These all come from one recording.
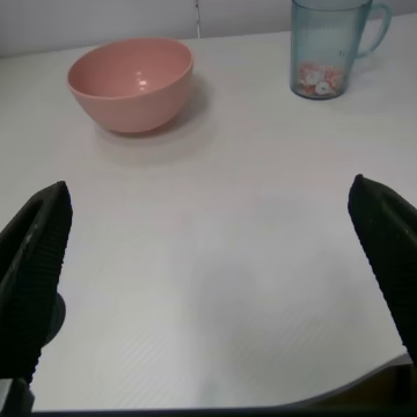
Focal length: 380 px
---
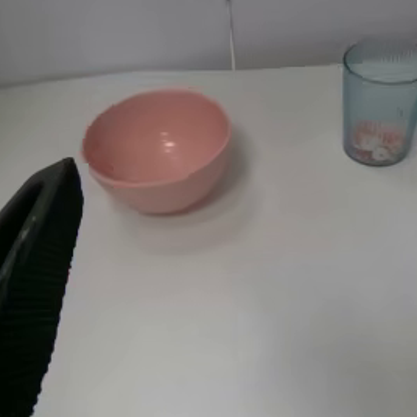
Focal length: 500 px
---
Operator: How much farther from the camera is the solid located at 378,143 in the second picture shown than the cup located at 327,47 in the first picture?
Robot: 9.9 cm
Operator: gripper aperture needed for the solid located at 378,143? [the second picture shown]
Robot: roughly 5.6 cm
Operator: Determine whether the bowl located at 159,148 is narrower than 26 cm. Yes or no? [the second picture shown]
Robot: yes
